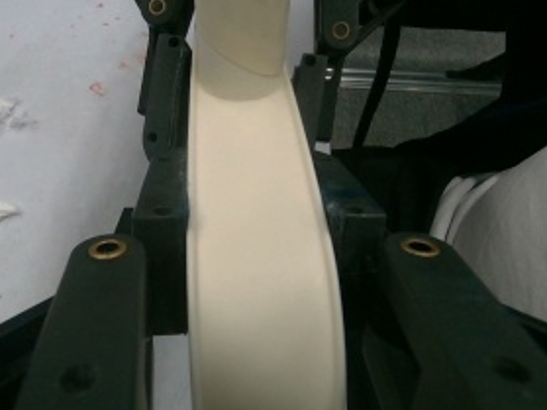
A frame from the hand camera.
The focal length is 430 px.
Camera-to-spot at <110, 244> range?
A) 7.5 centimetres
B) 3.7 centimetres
A
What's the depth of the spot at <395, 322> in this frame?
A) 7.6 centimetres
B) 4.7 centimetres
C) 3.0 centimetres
A
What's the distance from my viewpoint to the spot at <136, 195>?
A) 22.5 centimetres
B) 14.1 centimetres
A
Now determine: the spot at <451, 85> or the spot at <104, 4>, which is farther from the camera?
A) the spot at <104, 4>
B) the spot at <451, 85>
B
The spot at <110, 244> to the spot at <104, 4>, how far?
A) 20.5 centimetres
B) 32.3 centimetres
B
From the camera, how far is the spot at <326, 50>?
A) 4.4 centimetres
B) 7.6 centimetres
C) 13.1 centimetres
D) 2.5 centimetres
C
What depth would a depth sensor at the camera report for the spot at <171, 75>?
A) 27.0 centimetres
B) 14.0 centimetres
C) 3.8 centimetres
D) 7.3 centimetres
B
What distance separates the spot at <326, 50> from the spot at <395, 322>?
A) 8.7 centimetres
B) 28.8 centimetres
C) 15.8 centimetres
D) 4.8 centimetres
A
